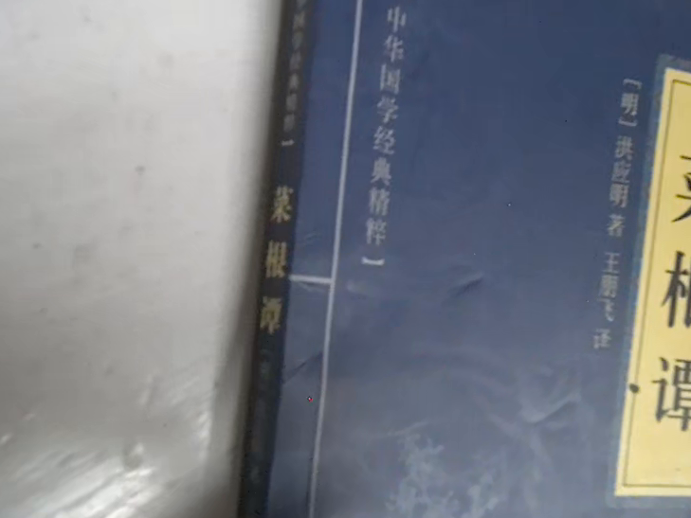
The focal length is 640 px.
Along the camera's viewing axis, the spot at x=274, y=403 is 107 millimeters out.
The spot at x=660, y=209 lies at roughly 148 millimeters from the camera.
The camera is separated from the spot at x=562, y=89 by 135 millimeters.
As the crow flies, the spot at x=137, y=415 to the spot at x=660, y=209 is 119 millimeters.
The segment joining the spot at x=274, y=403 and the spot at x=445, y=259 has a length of 41 millimeters.
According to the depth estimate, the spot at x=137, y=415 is 98 millimeters from the camera.
